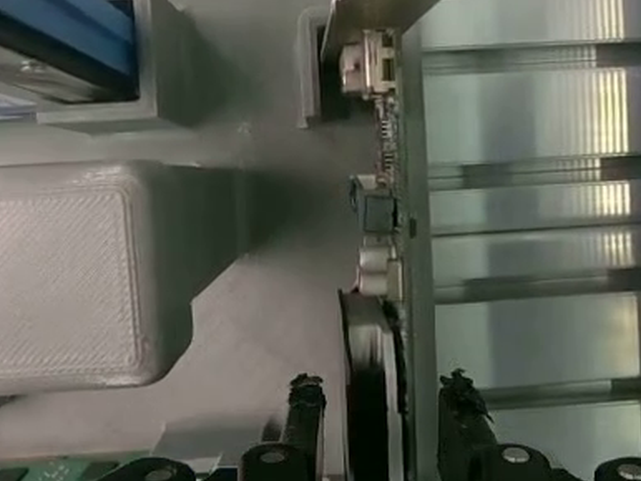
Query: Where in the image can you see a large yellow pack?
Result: I can't find the large yellow pack in this picture.
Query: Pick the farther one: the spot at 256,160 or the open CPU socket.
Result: I can't answer that: there isn't an open CPU socket in the photo.
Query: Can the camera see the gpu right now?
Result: yes
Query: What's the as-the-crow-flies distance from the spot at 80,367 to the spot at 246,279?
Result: Straight line: 14.1 centimetres.
